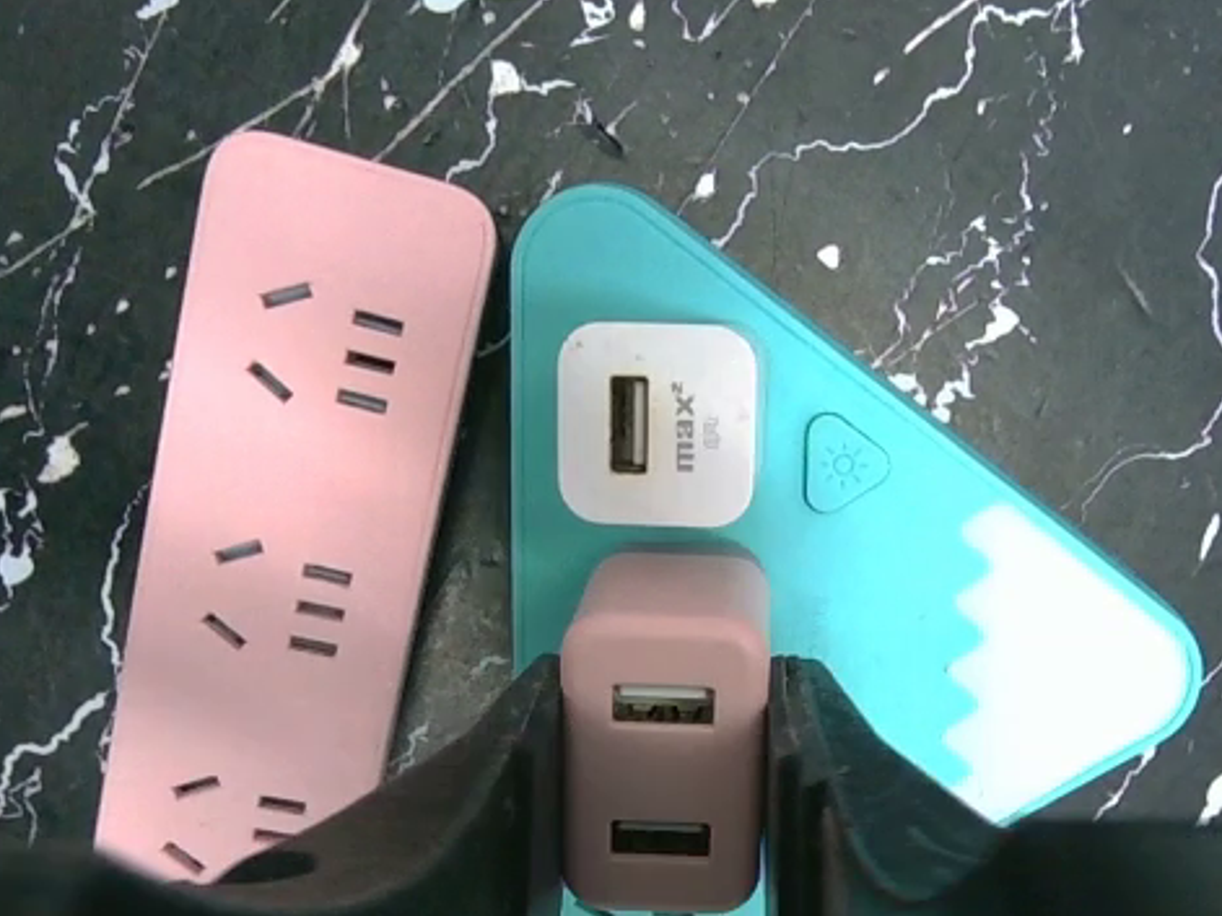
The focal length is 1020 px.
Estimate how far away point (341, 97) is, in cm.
17.6
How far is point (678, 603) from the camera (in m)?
0.130
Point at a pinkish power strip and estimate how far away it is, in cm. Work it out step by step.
Position in the image: (341, 268)
Edge pixels: (152, 492), (428, 551)
Apparent size = sqrt((428 - 152)^2 + (551 - 492)^2) = 282 px
True size ≈ 4.4 cm
Depth = focal length * true size / apparent size = 1020 * 4.4 / 282 = 15.9 cm
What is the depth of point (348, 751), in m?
0.174
